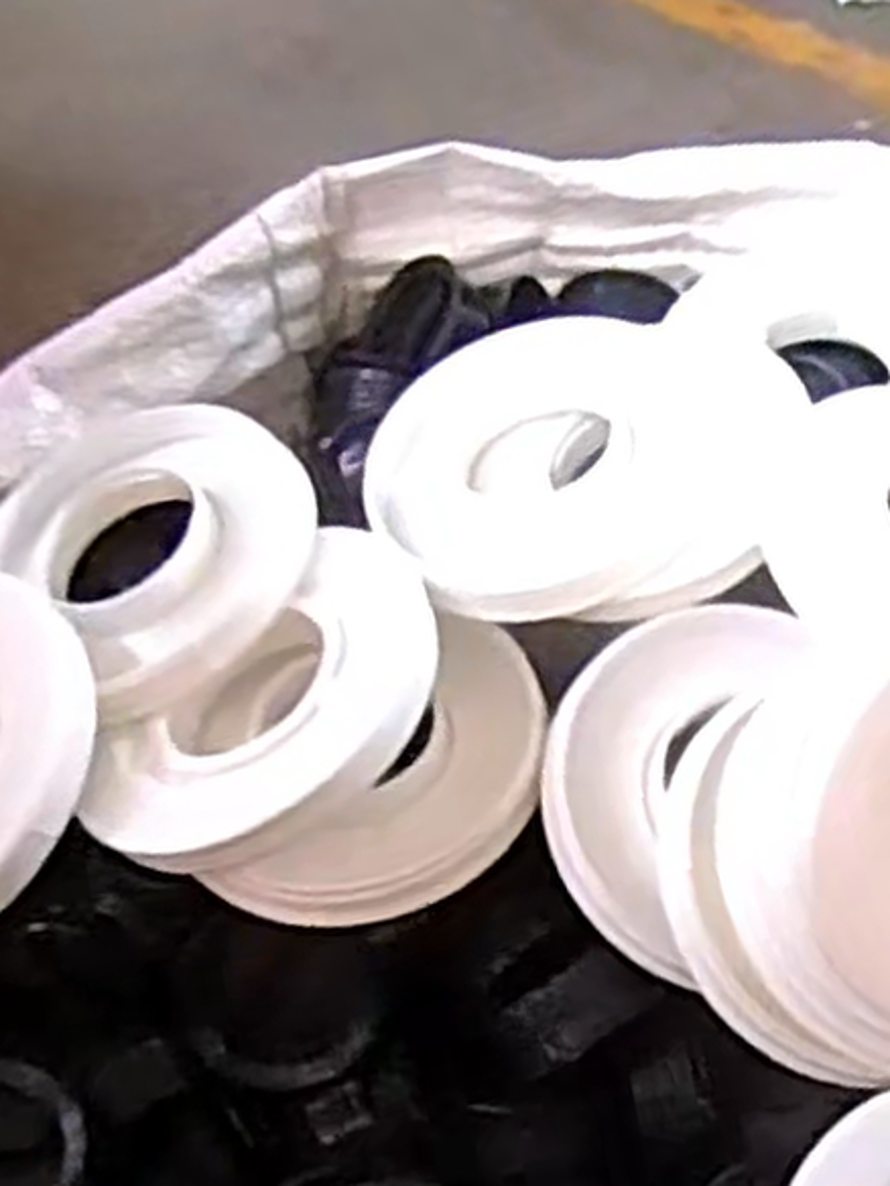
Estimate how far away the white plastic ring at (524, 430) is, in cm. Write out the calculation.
Opposite edges: (364, 464), (752, 464)
Real size ≈ 14.4 cm
Size in pixels = 752 − 364 = 388 px
Focal length ≈ 1490 px
Distance from the camera = focal length × real size / size in pixels = 1490 × 14.4 / 388 = 55.3 cm
